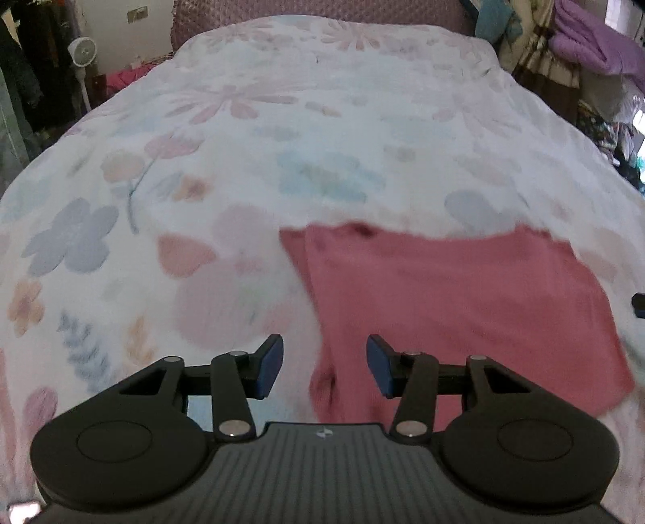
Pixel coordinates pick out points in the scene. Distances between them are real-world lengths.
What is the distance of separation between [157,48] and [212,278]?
2.256 metres

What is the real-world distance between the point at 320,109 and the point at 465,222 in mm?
408

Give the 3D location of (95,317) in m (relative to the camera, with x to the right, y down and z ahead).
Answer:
(-0.235, 0.049, 0.243)

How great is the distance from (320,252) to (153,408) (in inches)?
9.51

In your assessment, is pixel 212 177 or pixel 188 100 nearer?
pixel 212 177

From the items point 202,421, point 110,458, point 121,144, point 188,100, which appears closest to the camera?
point 110,458

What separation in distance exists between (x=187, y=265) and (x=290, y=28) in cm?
143.9

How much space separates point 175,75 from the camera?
0.891 metres

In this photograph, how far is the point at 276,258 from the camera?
29.8 centimetres

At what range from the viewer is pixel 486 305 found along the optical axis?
0.897ft

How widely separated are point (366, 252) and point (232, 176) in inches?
9.12

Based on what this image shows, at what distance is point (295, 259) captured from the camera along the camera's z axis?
11.47 inches

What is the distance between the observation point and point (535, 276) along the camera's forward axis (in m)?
0.305

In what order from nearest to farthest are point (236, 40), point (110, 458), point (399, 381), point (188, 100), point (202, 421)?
point (110, 458) < point (399, 381) < point (202, 421) < point (188, 100) < point (236, 40)

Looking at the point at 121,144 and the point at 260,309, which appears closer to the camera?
the point at 260,309

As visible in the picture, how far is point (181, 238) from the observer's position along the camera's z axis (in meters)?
0.316

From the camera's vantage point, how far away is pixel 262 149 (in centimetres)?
46.1

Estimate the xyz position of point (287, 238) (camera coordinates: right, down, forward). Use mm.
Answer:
(-36, -31, 304)

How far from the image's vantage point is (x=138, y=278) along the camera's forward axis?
281 mm

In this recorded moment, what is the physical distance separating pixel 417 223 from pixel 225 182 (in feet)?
0.871

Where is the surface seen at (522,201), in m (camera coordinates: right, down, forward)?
(0.335, -0.115, 0.413)

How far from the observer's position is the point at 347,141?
0.493 metres

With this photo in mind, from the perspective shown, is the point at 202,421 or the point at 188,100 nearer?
the point at 202,421
